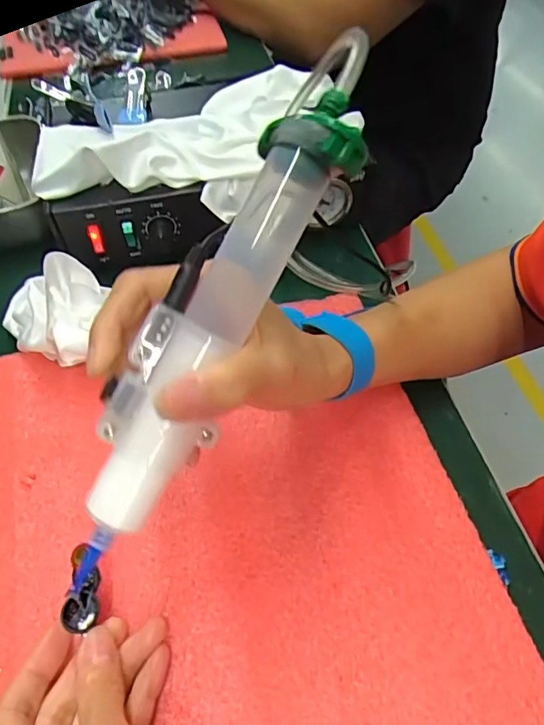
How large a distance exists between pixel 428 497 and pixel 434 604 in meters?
0.054

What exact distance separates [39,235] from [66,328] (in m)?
0.146

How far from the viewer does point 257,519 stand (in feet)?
0.901

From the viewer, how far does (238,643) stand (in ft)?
0.783

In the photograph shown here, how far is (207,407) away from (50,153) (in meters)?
0.303

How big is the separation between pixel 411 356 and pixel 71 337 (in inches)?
7.62

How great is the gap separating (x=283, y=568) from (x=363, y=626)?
0.045 m

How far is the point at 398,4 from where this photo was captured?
556 mm

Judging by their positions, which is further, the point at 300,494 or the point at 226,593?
the point at 300,494

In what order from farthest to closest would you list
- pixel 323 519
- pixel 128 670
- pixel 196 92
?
pixel 196 92
pixel 323 519
pixel 128 670

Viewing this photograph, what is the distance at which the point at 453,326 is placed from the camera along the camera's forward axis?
1.018ft

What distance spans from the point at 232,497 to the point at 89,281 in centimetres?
16.1

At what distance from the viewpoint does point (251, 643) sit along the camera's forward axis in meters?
0.239

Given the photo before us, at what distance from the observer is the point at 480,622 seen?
0.242m

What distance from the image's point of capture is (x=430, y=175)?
3.000ft

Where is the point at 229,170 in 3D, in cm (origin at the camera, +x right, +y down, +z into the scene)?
(-2.9, -13.1, 35.8)

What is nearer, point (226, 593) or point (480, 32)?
point (226, 593)

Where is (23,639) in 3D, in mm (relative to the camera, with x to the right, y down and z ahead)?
(-113, 126, 239)

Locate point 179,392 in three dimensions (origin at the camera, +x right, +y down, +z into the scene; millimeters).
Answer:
(-31, 10, 177)

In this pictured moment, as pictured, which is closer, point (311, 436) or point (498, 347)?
point (311, 436)

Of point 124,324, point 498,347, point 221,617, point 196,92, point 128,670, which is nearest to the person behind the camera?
point 124,324

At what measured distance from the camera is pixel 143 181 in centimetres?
34.9

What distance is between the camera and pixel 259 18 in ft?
1.857
